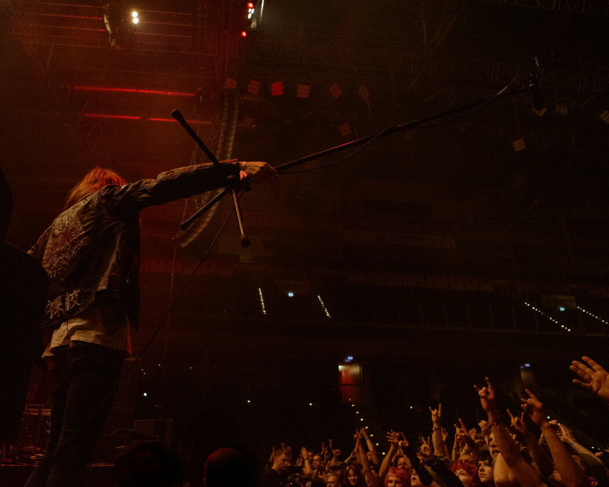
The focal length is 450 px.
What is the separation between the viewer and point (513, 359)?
12.7m

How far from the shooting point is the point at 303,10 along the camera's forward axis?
6113 millimetres

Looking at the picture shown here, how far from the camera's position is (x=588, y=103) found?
22.7 ft

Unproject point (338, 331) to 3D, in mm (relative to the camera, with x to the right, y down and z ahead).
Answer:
(934, 2419, 12375)

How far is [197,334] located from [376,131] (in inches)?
273

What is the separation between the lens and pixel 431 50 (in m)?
6.00

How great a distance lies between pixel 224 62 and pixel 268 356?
801 centimetres

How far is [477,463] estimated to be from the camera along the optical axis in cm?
384

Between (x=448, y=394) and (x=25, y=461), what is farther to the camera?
(x=448, y=394)

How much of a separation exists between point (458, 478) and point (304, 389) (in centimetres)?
837

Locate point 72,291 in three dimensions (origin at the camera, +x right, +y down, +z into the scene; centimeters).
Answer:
(-69, 14, 134)

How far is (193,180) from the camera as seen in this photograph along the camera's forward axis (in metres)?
1.41

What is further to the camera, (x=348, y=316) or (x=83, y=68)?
(x=348, y=316)

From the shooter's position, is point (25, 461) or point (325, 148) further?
point (325, 148)

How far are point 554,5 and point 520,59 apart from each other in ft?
3.97

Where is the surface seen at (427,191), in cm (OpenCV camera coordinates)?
(354, -151, 1291)

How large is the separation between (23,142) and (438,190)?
9097 millimetres

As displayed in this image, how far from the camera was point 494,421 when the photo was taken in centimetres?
266

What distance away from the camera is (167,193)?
4.50 ft

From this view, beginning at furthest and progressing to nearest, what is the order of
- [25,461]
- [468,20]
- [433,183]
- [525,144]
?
1. [433,183]
2. [525,144]
3. [468,20]
4. [25,461]

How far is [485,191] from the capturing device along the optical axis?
34.8 ft

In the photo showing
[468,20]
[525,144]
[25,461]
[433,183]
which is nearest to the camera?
[25,461]

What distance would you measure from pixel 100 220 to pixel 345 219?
11490 mm
